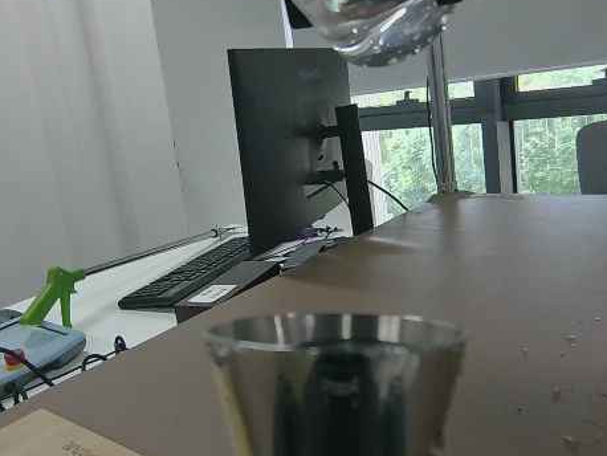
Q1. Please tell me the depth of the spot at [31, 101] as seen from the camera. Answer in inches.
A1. 101 in

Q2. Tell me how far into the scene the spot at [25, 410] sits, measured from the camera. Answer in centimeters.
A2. 61 cm

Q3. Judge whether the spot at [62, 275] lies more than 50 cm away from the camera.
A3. Yes

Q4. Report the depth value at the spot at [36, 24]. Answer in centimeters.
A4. 253 cm

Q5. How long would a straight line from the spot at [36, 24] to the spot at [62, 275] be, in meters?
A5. 1.84 m

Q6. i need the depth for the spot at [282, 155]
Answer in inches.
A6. 40 in

